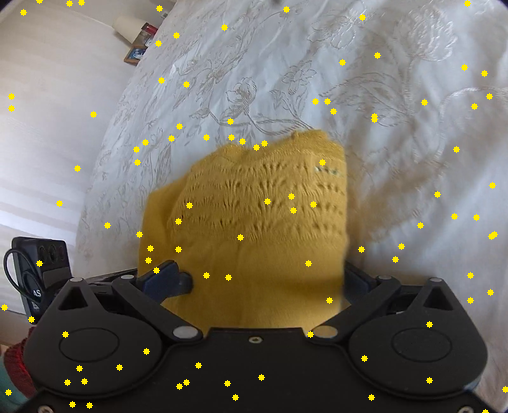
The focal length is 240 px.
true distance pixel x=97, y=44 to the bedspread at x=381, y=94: 2021 millimetres
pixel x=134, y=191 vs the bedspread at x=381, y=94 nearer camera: The bedspread at x=381, y=94
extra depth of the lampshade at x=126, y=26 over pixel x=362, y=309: 1060 millimetres
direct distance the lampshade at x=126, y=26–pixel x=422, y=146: 1916 millimetres
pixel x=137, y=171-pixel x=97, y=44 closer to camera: Pixel x=137, y=171
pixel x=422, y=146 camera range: 96 millimetres
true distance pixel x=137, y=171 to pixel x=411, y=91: 401 millimetres
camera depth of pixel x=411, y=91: 104 millimetres
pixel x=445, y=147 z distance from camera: 87 millimetres
